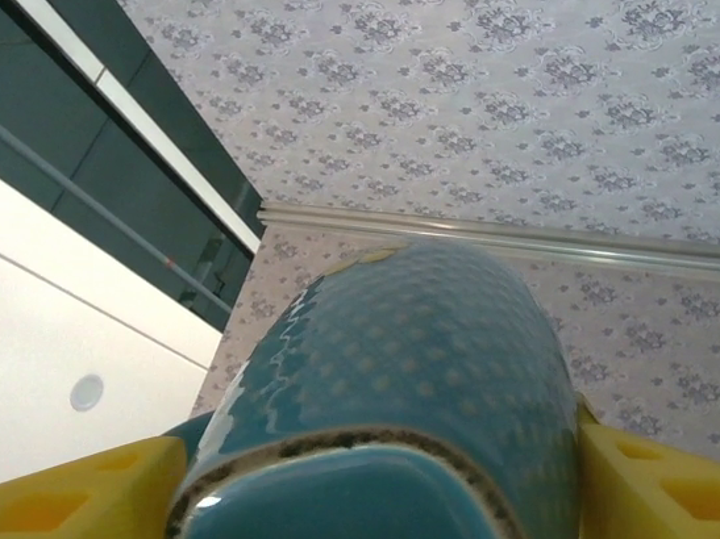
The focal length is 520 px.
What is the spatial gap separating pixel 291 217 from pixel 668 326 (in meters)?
0.618

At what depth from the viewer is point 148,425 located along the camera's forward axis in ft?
7.523

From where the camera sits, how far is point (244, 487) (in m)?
0.068

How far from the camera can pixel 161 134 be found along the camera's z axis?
217.5 cm

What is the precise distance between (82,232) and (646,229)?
7.331 ft

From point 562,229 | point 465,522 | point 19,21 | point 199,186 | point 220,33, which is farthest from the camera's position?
point 199,186

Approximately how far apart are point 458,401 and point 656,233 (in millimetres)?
750

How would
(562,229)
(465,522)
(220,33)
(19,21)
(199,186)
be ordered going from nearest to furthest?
(465,522) → (220,33) → (562,229) → (19,21) → (199,186)

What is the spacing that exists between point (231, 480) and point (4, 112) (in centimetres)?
244.5

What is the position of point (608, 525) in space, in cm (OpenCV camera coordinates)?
(3.8, 3.9, 7.8)

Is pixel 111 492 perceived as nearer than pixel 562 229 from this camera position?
Yes

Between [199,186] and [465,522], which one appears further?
[199,186]

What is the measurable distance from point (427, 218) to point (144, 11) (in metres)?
0.488

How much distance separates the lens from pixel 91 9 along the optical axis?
237.0 centimetres

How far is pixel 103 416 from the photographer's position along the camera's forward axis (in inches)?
81.64

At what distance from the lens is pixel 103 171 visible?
2.329 meters

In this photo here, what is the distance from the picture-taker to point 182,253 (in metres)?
2.762

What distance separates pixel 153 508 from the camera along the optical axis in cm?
8.3

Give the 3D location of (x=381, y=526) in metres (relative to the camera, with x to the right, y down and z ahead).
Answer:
(0.003, 0.034, 0.067)

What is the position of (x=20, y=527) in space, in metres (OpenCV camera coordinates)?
(-0.047, 0.036, 0.072)

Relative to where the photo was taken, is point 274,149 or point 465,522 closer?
point 465,522

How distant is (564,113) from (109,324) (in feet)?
6.474

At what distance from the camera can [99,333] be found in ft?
6.630
